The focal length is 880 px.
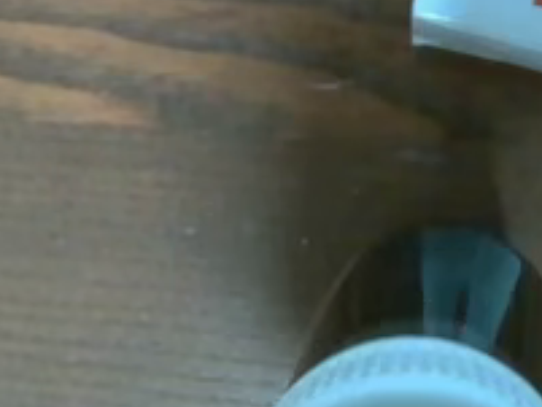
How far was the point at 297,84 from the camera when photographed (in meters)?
0.181

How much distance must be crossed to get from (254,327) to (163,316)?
19 mm

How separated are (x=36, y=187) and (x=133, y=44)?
0.119 ft

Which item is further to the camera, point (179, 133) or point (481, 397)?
point (179, 133)

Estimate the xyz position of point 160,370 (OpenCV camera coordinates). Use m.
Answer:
(-0.022, 0.034, 0.183)

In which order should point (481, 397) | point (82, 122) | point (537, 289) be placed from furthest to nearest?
point (82, 122) → point (537, 289) → point (481, 397)

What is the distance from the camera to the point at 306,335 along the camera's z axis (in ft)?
0.583

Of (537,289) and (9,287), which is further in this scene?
(9,287)

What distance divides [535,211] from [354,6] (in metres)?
0.056

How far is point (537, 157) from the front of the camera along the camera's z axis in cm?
17.0

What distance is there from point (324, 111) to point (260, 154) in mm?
16

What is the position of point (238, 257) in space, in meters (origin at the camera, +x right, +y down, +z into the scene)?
(-0.006, 0.011, 0.181)

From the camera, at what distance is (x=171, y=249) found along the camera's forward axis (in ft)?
0.605

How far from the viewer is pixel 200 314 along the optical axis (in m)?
0.182

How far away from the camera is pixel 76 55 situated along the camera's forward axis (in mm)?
191

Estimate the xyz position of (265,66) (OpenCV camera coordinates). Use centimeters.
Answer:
(-0.1, -2.8, 18.3)

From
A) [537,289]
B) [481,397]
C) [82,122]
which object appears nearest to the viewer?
[481,397]

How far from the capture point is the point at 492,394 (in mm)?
62

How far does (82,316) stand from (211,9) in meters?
0.069

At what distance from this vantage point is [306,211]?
0.179 meters

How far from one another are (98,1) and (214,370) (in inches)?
3.19

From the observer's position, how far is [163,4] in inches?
7.40

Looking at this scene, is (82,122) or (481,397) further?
(82,122)
